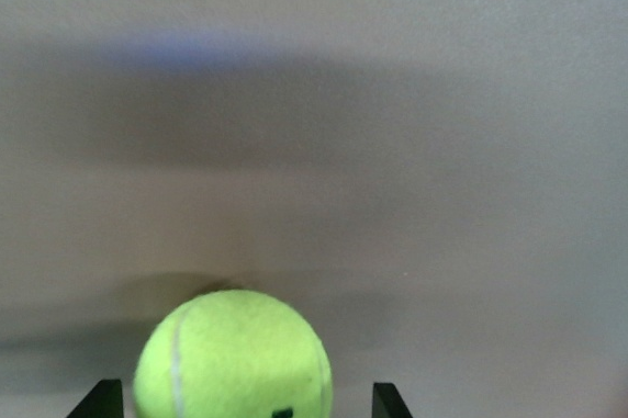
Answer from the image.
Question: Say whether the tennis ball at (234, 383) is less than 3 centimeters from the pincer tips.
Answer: no

